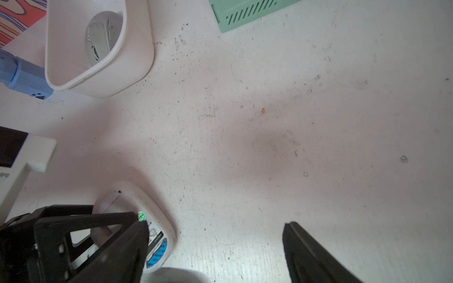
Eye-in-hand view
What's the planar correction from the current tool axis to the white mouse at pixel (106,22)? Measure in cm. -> left by 18.6 cm, then up by 13.4 cm
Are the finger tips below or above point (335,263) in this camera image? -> above
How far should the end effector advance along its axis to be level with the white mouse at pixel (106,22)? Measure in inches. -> roughly 9.7 in
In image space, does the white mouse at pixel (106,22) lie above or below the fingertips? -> above
